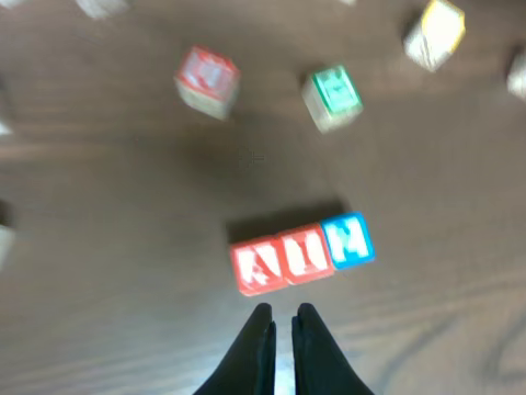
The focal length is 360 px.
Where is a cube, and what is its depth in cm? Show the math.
Pixel: (208, 72)
Opposite edges: (196, 109), (219, 56)
Size in pixels = √((219 - 196)² + (109 - 56)²) = 58 px
Actual size ≈ 4.1 cm
Depth = focal length × actual size / size in pixels = 360 × 4.1 / 58 = 25.4 cm
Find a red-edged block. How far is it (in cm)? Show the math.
Pixel: (306, 259)
Opposite edges: (296, 228), (311, 280)
Size in pixels = √((311 - 296)² + (280 - 228)²) = 54 px
Actual size ≈ 3.4 cm
Depth = focal length × actual size / size in pixels = 360 × 3.4 / 54 = 22.7 cm
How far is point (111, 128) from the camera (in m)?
0.253
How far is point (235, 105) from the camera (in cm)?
27.1
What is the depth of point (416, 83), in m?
0.299
